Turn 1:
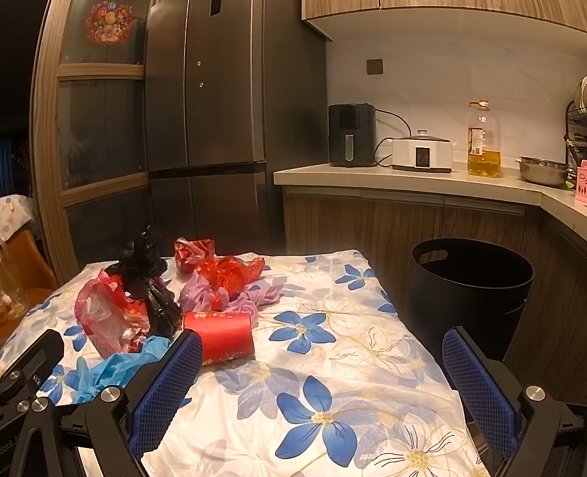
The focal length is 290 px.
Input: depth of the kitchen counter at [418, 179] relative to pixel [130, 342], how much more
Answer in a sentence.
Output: From the camera, the kitchen counter at [418, 179] is more distant than pixel [130, 342] by 57.6 centimetres.
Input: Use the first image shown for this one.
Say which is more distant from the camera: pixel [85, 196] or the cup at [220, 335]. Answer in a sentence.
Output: Of pixel [85, 196] and the cup at [220, 335], the camera is farther from pixel [85, 196].
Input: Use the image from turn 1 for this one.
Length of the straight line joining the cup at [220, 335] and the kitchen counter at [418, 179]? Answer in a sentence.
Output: Taking depth into account, the cup at [220, 335] and the kitchen counter at [418, 179] are 80.6 centimetres apart.
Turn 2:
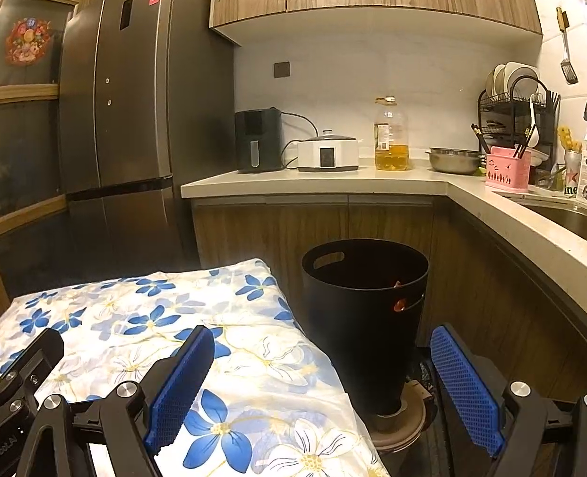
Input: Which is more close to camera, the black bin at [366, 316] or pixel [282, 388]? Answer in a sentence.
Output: Measured from the camera, the closer of the black bin at [366, 316] and pixel [282, 388] is pixel [282, 388].
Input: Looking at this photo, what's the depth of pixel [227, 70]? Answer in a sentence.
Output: The image puts pixel [227, 70] at a depth of 134.0 centimetres.
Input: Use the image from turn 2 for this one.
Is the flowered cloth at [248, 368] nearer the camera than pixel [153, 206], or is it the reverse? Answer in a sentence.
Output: Looking at the flowered cloth at [248, 368] and pixel [153, 206], what sits nearer the lens is the flowered cloth at [248, 368].
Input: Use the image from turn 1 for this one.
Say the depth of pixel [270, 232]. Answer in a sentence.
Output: Along the camera's viewing axis, pixel [270, 232] is 115.9 centimetres out.
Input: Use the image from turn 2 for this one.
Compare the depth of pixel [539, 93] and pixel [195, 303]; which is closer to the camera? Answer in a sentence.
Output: Weighing pixel [539, 93] against pixel [195, 303] for camera distance, the nearer is pixel [195, 303].
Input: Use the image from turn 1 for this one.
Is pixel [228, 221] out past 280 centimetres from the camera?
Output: no
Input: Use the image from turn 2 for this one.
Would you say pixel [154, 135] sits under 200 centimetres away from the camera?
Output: yes
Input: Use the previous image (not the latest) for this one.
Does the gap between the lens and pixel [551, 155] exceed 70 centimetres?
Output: yes
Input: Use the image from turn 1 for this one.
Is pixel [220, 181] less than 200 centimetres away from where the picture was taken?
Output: yes
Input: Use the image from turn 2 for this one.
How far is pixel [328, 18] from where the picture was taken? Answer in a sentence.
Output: Looking through the camera, pixel [328, 18] is about 104.8 centimetres away.
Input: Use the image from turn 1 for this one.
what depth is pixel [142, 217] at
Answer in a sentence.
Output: From the lens, pixel [142, 217] is about 142.5 centimetres away.
